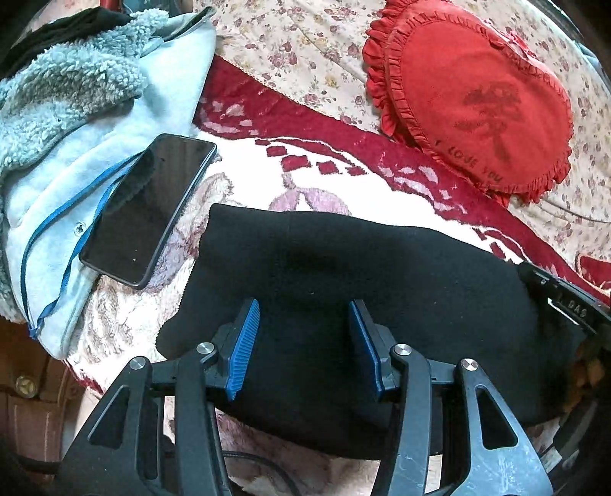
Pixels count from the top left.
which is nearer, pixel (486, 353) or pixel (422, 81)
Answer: pixel (486, 353)
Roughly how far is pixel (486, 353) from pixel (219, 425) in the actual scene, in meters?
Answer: around 0.174m
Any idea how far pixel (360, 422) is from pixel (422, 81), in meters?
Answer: around 0.383m
